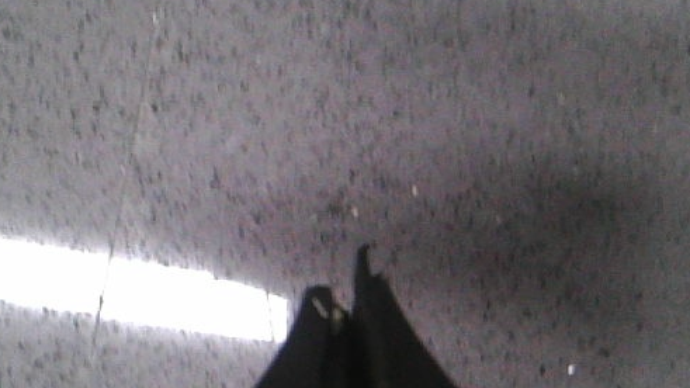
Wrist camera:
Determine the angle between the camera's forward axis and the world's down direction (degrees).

approx. 3°

